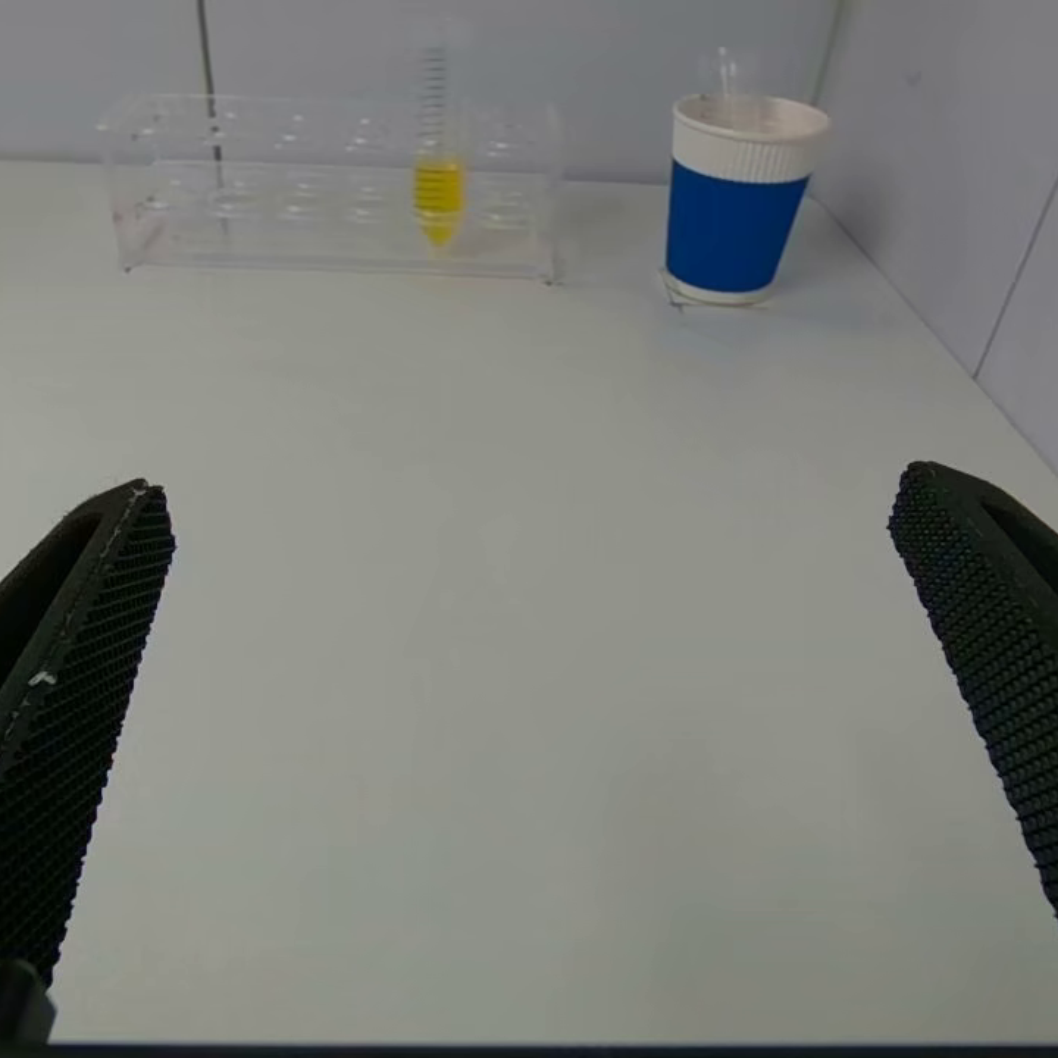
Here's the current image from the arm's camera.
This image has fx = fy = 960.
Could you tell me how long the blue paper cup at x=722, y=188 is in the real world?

About 0.108 m, I think.

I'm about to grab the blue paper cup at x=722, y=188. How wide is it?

About 0.062 m, judging by the image.

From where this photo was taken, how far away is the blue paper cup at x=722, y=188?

0.462 m from the camera.

